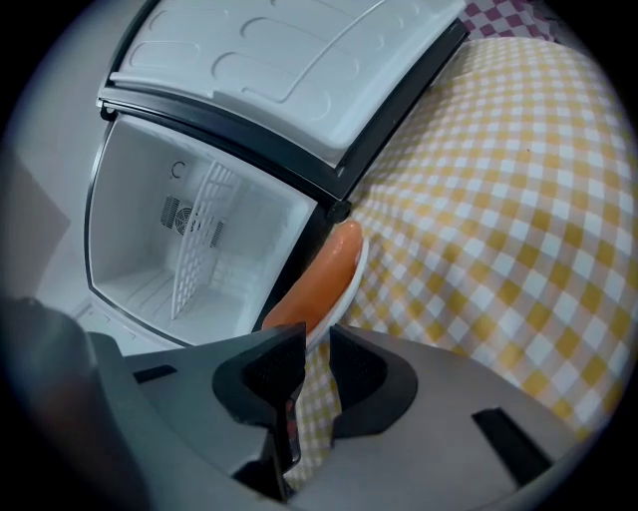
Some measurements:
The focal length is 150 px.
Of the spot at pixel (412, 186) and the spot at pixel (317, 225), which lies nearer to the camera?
spot at pixel (412, 186)

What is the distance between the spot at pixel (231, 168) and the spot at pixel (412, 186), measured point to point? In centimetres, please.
25.3

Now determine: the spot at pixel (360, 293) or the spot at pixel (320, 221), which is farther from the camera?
spot at pixel (320, 221)

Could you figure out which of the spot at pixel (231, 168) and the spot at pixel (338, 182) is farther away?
spot at pixel (231, 168)

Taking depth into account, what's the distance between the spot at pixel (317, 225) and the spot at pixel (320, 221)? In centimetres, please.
0.8

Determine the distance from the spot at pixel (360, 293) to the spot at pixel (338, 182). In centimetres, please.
12.6

